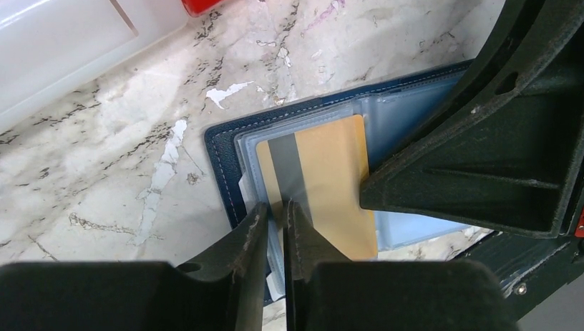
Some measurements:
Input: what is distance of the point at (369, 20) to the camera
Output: 14.9 cm
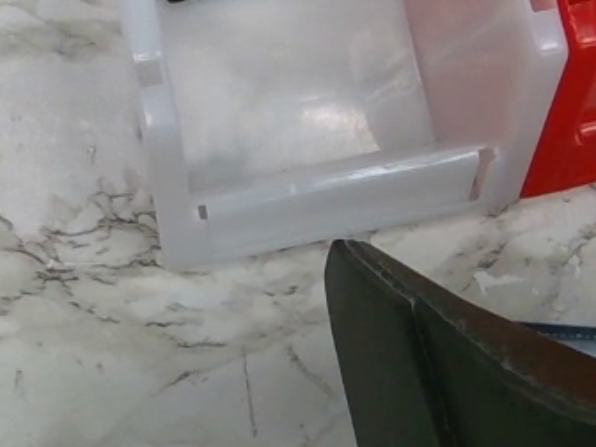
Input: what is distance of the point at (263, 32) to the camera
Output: 28.6 cm
